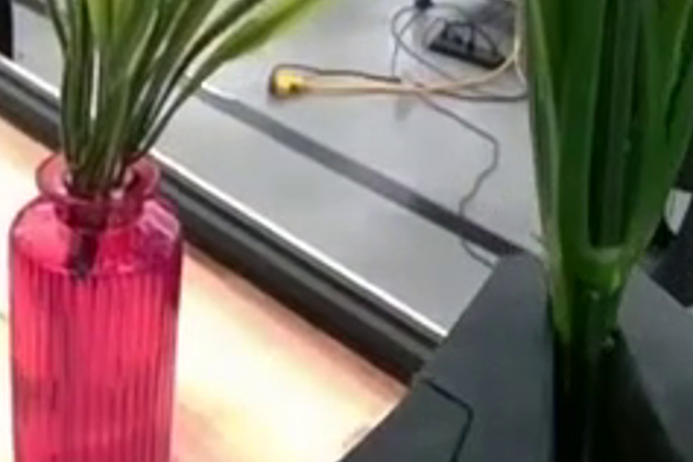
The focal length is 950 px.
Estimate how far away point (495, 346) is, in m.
0.080
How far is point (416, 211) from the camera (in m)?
2.527
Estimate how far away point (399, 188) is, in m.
2.618
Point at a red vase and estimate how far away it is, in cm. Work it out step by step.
Position in the image: (97, 255)
Edges: (13, 327), (173, 327)
Apparent size = 173 − 13 = 160 px
Real size ≈ 4.8 cm
Depth = focal length × real size / apparent size = 950 × 4.8 / 160 = 28.5 cm
